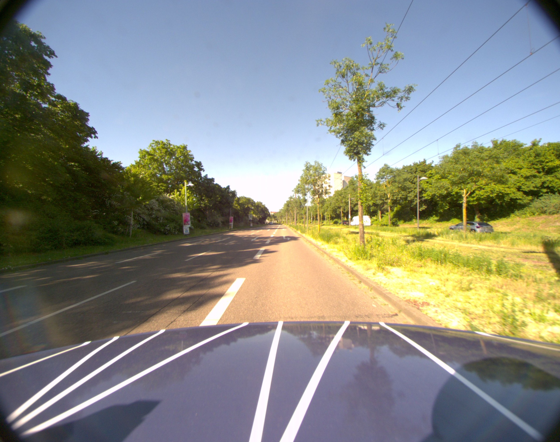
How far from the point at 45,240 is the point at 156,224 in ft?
36.8

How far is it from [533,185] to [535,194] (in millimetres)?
7045

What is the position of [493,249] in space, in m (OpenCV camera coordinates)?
(10.22, 1.26, 9.48)

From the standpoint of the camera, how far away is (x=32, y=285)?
603 centimetres

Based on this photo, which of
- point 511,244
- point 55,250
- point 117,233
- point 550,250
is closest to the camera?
point 550,250

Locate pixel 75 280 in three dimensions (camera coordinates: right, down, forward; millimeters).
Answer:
(-6628, 1854, 6344)

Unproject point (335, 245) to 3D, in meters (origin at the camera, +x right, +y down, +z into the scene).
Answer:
(2.80, 1.14, 10.21)

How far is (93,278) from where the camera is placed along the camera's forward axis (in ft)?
21.8

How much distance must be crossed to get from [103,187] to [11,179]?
7891 millimetres

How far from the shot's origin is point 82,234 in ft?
41.0

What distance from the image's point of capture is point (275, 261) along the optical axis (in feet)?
27.3

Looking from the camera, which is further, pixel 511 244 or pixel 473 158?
pixel 473 158

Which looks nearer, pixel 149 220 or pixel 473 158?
pixel 473 158

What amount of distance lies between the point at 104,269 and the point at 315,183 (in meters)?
12.7

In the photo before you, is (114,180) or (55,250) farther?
(114,180)

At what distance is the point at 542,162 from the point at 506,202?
6.18 metres

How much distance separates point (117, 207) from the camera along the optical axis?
18.6 meters

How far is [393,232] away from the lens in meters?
19.1

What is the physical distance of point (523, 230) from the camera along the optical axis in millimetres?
21705

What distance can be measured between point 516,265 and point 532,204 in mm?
30571

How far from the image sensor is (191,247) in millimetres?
14591

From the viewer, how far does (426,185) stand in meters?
31.5

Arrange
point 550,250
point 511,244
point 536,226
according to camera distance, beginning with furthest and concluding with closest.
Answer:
point 536,226, point 511,244, point 550,250
